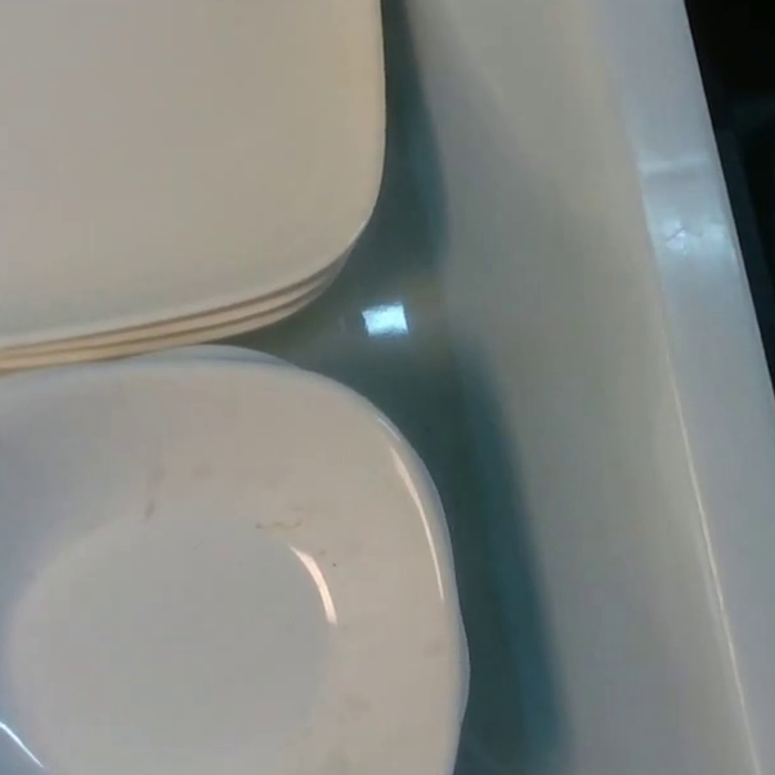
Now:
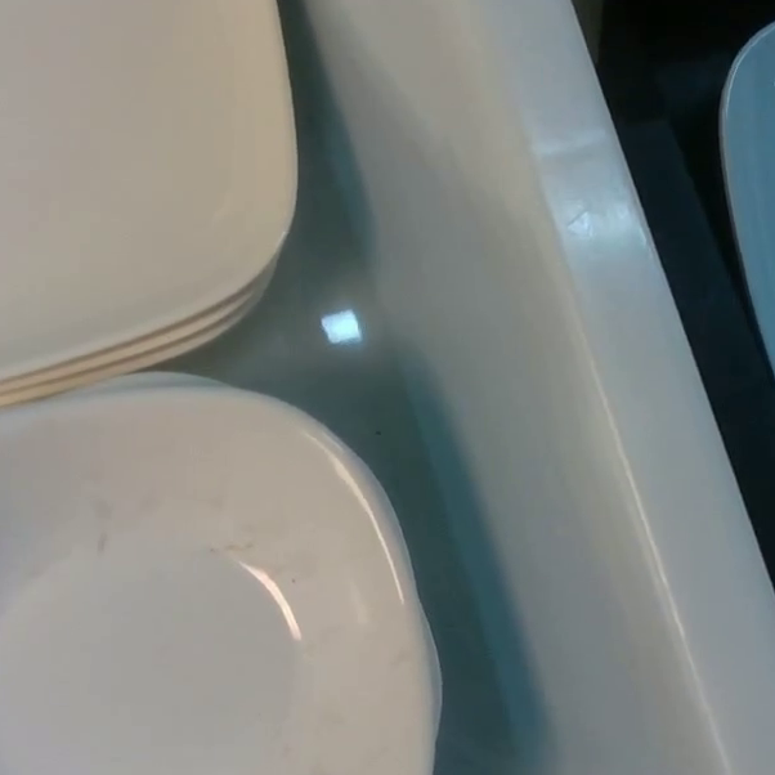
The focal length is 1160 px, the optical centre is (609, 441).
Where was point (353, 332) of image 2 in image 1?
[401, 331]
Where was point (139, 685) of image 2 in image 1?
[172, 652]
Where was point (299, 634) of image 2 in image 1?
[334, 617]
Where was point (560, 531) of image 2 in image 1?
[610, 540]
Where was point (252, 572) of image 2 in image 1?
[296, 552]
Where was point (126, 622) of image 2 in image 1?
[166, 588]
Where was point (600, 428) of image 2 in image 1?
[672, 443]
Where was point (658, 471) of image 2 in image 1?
[727, 492]
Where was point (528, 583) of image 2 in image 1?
[565, 589]
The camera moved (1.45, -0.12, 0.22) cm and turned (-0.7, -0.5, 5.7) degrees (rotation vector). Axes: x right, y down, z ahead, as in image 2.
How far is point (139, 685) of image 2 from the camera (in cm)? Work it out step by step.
Same point in image 1: (172, 652)
Lens distortion: small
Without the rotation = (172, 652) rotated by (0.7, 0.5, -5.7) degrees = (207, 678)
Parallax in x = 207 - 139 = 68 px
Pixels from centre = 207 - 609 = -402 px
Depth = (focal length · move right - pixels from centre · move ahead) / parallax = (1160 · 1.45 - (-402) · 0.22) / 68 = (1682 - (-88.44)) / 68 = 1770.44 / 68 = 26.0 cm
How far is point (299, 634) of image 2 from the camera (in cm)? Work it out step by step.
Same point in image 1: (334, 617)
Lens distortion: small
Without the rotation = (334, 617) rotated by (0.7, 0.5, -5.7) degrees = (363, 628)
Parallax in x = 363 - 299 = 64 px
Pixels from centre = 363 - 609 = -246 px
Depth = (focal length · move right - pixels from centre · move ahead) / parallax = (1160 · 1.45 - (-246) · 0.22) / 64 = (1682 - (-54.12)) / 64 = 1736.12 / 64 = 27.1 cm
